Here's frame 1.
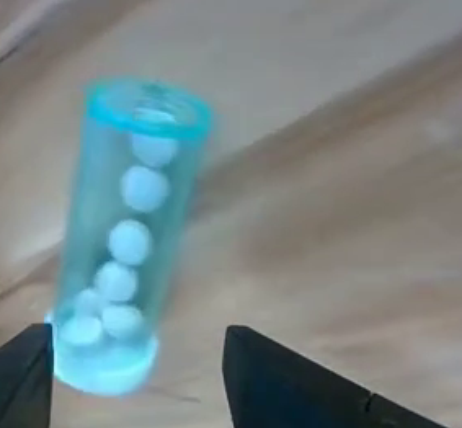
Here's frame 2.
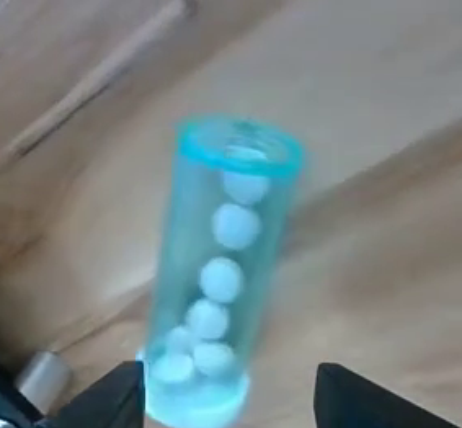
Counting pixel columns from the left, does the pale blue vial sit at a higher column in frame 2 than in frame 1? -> yes
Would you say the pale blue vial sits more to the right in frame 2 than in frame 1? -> yes
